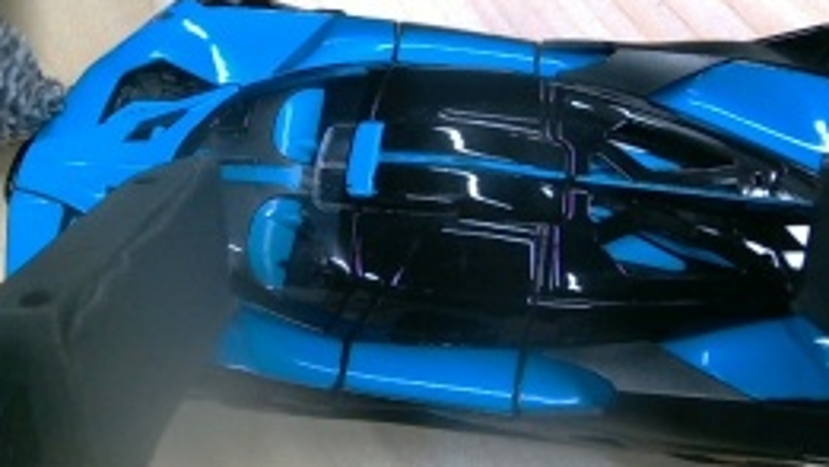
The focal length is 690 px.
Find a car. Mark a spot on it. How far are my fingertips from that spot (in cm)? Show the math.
Where the fingertips would meet: pixel (508, 192), depth ≈ 11.2 cm
Car: pixel (522, 208), depth ≈ 9.4 cm
Forward = object depth - fingertip depth = 9.4 - 11.2 = -1.8 cm
Right of the fingertips ≈ 0.1 cm
Down from the fingertips ≈ 0.1 cm
Distance = √(forward² + right² + down²) = √((-1.8)² + 0.1² + 0.1²) = 1.8 cm
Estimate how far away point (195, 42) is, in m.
0.119
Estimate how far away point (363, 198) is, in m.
0.094
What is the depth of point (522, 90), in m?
0.107
